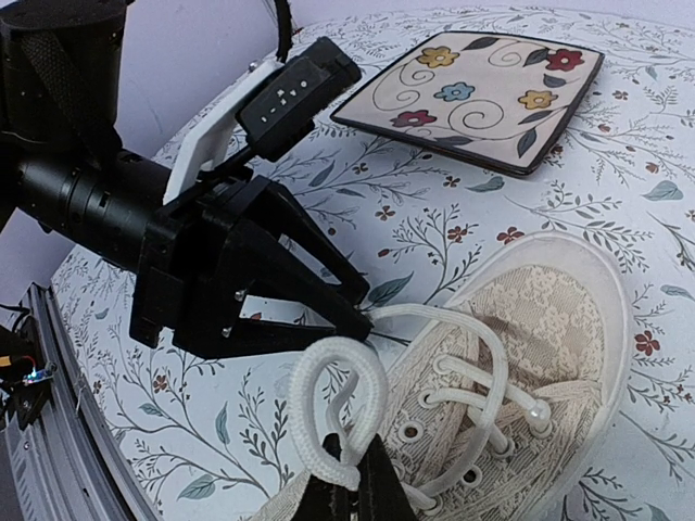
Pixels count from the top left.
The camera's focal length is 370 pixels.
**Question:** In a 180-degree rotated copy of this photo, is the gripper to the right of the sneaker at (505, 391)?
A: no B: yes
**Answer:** B: yes

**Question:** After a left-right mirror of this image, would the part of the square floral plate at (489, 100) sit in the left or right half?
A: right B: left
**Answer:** B: left

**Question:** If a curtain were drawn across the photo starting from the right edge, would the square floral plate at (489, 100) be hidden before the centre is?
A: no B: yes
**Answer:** B: yes

